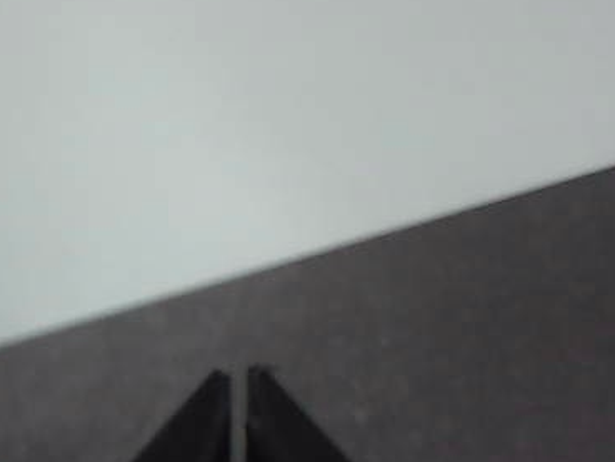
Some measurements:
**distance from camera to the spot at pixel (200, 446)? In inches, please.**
3.8 inches

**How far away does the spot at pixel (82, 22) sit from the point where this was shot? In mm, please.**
736 millimeters

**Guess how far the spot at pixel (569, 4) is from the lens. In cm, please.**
68.0 centimeters

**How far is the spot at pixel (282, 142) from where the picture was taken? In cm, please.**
76.4 centimeters

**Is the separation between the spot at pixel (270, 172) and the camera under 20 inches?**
no

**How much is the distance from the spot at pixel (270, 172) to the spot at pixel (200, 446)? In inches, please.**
27.1 inches

